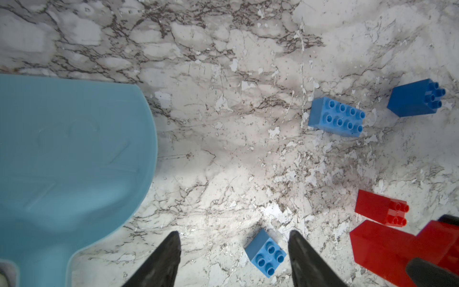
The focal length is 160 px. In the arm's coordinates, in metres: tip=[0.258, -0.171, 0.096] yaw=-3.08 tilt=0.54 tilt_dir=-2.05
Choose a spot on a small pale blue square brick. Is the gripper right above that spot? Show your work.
Small pale blue square brick: at (266, 251)
Where the gripper would land: (208, 194)
Error right in the picture ≈ 0.059 m
Error up in the picture ≈ -0.060 m
Picture right, in the arm's axes = (cos(yaw), sin(yaw)) = (cos(-3.08), sin(-3.08)) = (-0.998, -0.062)
Picture up, in the arm's axes = (-sin(yaw), cos(yaw)) = (0.062, -0.998)
Move = error right × picture right + error up × picture up = 0.059 × (-0.998, -0.062) + (-0.060) × (0.062, -0.998) = (-0.063, 0.056) m
Target = tip + move = (0.258, -0.171) + (-0.063, 0.056) = (0.195, -0.115) m
Length of the move = √((-0.063)² + 0.056²) = 0.084 m
Lined up (within 0.02 m)? 0.084 ≥ 0.02, so no
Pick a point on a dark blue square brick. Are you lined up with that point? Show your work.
Dark blue square brick: at (417, 98)
Where the gripper would land: (208, 194)
Error right in the picture ≈ 0.261 m
Error up in the picture ≈ 0.105 m
Picture right, in the arm's axes = (cos(yaw), sin(yaw)) = (cos(-3.08), sin(-3.08)) = (-0.998, -0.062)
Picture up, in the arm's axes = (-sin(yaw), cos(yaw)) = (0.062, -0.998)
Move = error right × picture right + error up × picture up = 0.261 × (-0.998, -0.062) + 0.105 × (0.062, -0.998) = (-0.254, -0.121) m
Target = tip + move = (0.258, -0.171) + (-0.254, -0.121) = (0.004, -0.292) m
Length of the move = √((-0.254)² + (-0.121)²) = 0.281 m
Lined up (within 0.02 m)? 0.281 ≥ 0.02, so no
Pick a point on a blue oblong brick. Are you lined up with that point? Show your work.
Blue oblong brick: at (335, 117)
Where the gripper would land: (208, 194)
Error right in the picture ≈ 0.147 m
Error up in the picture ≈ 0.081 m
Picture right, in the arm's axes = (cos(yaw), sin(yaw)) = (cos(-3.08), sin(-3.08)) = (-0.998, -0.062)
Picture up, in the arm's axes = (-sin(yaw), cos(yaw)) = (0.062, -0.998)
Move = error right × picture right + error up × picture up = 0.147 × (-0.998, -0.062) + 0.081 × (0.062, -0.998) = (-0.142, -0.090) m
Target = tip + move = (0.258, -0.171) + (-0.142, -0.090) = (0.116, -0.261) m
Length of the move = √((-0.142)² + (-0.090)²) = 0.168 m
Lined up (within 0.02 m)? 0.168 ≥ 0.02, so no
